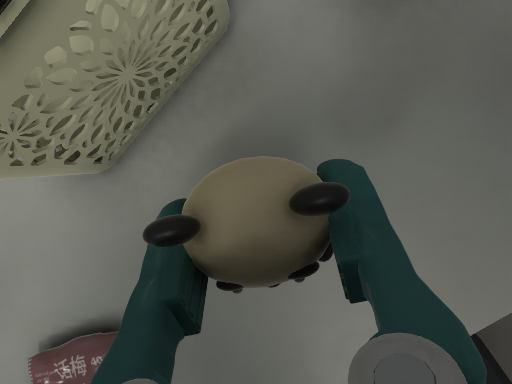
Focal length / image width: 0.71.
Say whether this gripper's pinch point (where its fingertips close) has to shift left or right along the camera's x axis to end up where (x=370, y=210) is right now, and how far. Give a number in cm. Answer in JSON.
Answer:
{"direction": "right", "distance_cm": 2.8}

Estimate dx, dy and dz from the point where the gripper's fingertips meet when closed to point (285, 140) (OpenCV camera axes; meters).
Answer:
(0.016, -0.037, 0.099)

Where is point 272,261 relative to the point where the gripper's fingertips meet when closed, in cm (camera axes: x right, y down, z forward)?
(0.2, 1.2, -3.0)

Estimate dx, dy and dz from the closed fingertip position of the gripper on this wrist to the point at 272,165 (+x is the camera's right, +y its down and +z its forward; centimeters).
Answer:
(0.2, -1.3, -2.5)

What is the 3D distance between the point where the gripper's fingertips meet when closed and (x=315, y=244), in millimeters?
32

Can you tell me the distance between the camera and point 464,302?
20.1 centimetres

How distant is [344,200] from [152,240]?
46 millimetres

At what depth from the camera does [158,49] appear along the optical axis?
0.184 meters

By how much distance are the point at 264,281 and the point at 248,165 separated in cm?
3.1

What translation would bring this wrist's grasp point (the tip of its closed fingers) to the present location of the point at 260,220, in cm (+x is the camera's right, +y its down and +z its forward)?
(-0.1, 0.1, -3.3)

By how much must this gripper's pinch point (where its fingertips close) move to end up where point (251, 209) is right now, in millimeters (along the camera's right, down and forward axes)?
(-3, -1, -32)

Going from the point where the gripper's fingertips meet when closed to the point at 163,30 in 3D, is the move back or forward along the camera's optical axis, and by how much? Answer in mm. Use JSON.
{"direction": "forward", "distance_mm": 53}

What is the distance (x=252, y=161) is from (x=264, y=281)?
3.2 cm

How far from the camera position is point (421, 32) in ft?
0.693

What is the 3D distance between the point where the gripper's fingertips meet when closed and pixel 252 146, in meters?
0.108

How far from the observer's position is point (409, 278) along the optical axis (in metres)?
0.076

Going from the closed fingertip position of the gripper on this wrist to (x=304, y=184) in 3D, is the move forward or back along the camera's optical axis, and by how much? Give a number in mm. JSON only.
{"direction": "back", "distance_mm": 27}

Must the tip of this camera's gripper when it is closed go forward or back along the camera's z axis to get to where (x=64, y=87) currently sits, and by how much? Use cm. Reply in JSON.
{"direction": "forward", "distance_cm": 2.7}

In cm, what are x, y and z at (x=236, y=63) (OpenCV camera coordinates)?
(-1.2, -8.0, 23.0)

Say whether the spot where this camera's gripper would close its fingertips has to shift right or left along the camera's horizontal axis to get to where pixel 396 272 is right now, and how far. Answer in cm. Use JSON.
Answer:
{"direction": "right", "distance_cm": 2.8}
